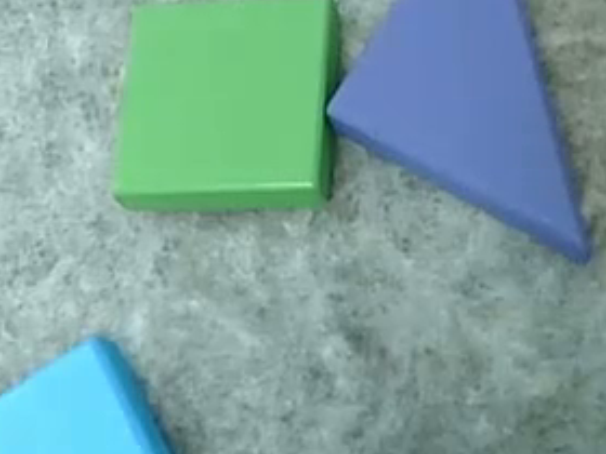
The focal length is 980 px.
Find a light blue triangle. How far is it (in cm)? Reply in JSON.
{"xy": [74, 426], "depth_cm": 14.9}
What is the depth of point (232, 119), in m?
0.160
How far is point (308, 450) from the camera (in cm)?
15.2
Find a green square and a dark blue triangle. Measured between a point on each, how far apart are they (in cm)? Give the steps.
Green square: pixel (226, 100), depth: about 16.1 cm
Dark blue triangle: pixel (470, 76), depth: about 15.5 cm
Offset across the image: about 3.9 cm
Depth offset = 16.1 - 15.5 = 0.6 cm
Straight-line distance = sqrt(offset across the image^2 + depth offset^2) = sqrt(3.9^2 + 0.6^2) = 3.9 cm
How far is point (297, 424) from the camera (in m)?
0.153
